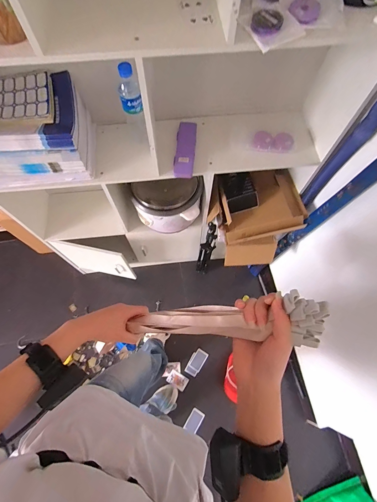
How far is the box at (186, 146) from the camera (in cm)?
76.6
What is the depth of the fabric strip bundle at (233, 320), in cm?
37.1
